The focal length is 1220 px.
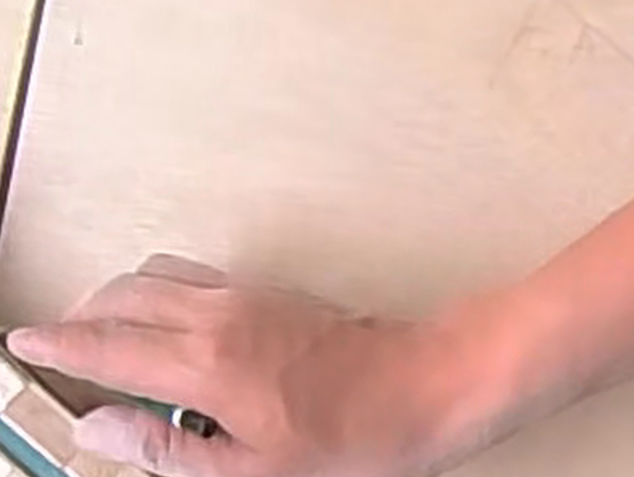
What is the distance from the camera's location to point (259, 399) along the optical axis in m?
0.383

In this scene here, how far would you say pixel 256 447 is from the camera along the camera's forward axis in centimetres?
39.1

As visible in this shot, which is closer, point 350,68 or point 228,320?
point 228,320

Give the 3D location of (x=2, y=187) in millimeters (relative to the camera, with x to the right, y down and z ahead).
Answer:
(-130, -21, 502)

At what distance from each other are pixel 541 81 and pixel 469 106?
0.107ft

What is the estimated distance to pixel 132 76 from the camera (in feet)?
1.695

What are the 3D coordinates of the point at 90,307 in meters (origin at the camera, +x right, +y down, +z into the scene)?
(-0.081, 0.025, 0.436)

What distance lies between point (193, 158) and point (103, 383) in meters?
0.129

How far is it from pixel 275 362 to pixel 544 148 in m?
0.177

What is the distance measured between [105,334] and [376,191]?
0.141 m

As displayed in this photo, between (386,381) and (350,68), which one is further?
(350,68)

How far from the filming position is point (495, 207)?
0.501m

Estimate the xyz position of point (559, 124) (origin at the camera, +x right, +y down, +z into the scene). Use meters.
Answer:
(0.101, -0.047, 0.510)

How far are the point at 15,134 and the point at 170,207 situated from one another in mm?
74

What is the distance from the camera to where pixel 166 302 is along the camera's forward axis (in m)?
0.420

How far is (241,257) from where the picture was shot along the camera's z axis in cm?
49.5

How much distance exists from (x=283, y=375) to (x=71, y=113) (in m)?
0.183

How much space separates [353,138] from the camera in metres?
0.508

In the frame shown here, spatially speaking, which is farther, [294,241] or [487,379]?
[294,241]

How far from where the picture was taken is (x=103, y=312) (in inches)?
17.05

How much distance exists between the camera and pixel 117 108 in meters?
0.513
